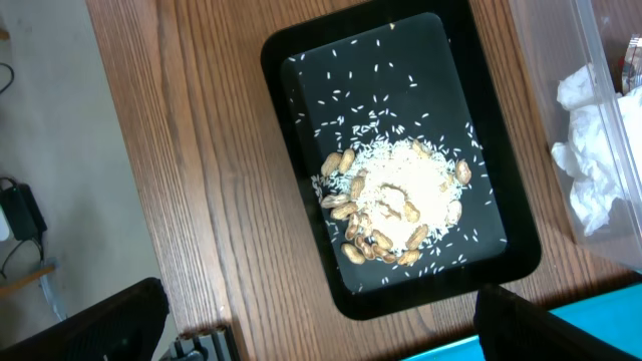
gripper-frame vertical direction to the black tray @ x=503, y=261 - down
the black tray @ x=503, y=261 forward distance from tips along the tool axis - 18 centimetres
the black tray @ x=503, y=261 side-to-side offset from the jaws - 18 centimetres to the right
